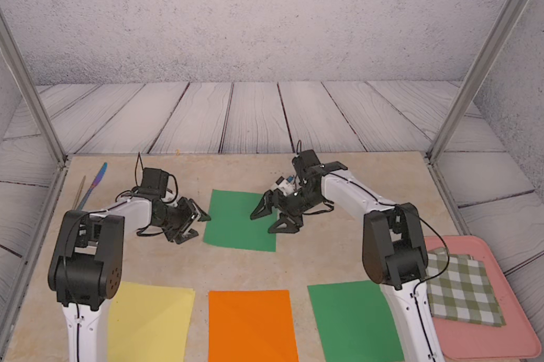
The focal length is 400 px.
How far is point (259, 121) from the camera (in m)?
1.182
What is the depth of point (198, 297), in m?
0.931
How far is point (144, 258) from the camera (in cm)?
100.4
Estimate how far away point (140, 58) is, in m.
1.029
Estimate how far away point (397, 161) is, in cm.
123.2
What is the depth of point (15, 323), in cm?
91.5
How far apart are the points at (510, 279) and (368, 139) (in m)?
0.525
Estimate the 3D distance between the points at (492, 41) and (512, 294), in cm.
60.6
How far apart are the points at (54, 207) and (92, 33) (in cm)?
49.3
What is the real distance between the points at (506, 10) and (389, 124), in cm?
38.8
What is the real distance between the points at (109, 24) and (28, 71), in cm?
26.9
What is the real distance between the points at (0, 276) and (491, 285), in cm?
117.5
